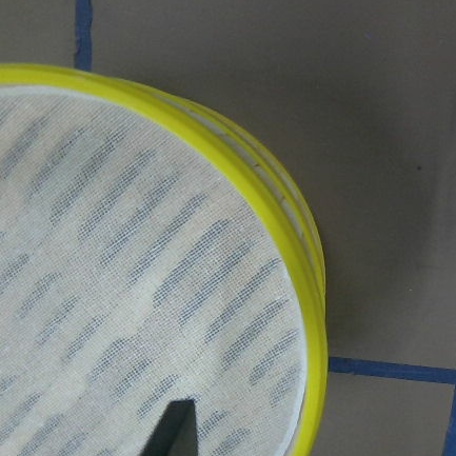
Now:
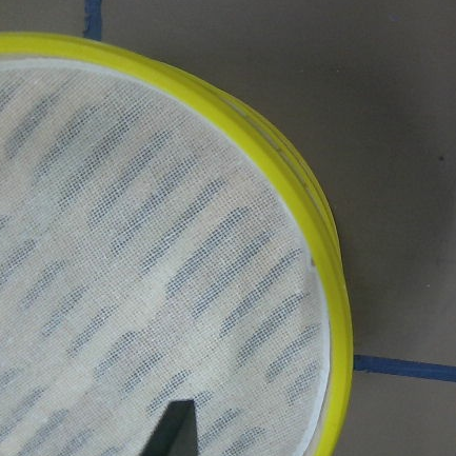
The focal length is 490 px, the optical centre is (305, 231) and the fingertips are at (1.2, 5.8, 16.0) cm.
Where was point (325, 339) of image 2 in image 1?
[303, 343]
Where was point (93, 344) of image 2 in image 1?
[85, 352]
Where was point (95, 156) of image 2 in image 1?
[83, 174]
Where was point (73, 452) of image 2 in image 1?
[68, 454]
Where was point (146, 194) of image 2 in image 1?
[132, 209]
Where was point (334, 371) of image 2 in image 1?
[310, 373]
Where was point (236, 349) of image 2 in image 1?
[220, 353]
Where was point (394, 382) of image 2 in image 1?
[379, 384]
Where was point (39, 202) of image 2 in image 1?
[32, 218]
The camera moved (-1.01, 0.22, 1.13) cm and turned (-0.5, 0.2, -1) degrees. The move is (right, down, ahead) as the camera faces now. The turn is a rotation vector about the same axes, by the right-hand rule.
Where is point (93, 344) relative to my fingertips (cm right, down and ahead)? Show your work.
In image 1: (85, 352)
Lens distortion: small
Without the rotation = (85, 352) rotated by (0.5, -0.2, 1) degrees = (81, 344)
Parallax in x = 81 - 93 = -12 px
Pixels from centre = 81 - 305 = -224 px
Depth = (focal length * move right - pixels from centre * move ahead) / parallax = (490 * (-1.01) - (-224) * 1.13) / (-12) = (-494.9 - (-253.12)) / (-12) = -241.78 / (-12) = 20.1 cm
Right of the camera = (x - centre x) * depth / focal length = (93 - 305) * 20.1 / 490 = -8.7 cm
Down from the camera = (y - centre y) * depth / focal length = (344 - 231) * 20.1 / 490 = 4.6 cm
From the fingertips = (right, down, depth) - fingertips = (-8.7, 4.6, 20.1) - (1.2, 5.8, 16.0) = (-9.9, -1.2, 4.1) cm
Between the fingers? no
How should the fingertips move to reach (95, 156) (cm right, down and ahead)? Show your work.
In image 1: (83, 174)
Lens distortion: small
Without the rotation = (83, 174) rotated by (0.5, -0.2, 1) degrees = (82, 166)
Parallax in x = 82 - 95 = -13 px
Pixels from centre = 82 - 305 = -223 px
Depth = (focal length * move right - pixels from centre * move ahead) / parallax = (490 * (-1.01) - (-223) * 1.13) / (-13) = (-494.9 - (-251.99)) / (-13) = -242.91 / (-13) = 18.7 cm
Right of the camera = (x - centre x) * depth / focal length = (95 - 305) * 18.7 / 490 = -8.0 cm
Down from the camera = (y - centre y) * depth / focal length = (156 - 231) * 18.7 / 490 = -2.9 cm
From the fingertips = (right, down, depth) - fingertips = (-8.0, -2.9, 18.7) - (1.2, 5.8, 16.0) = (-9.2, -8.7, 2.7) cm
Between the fingers? no
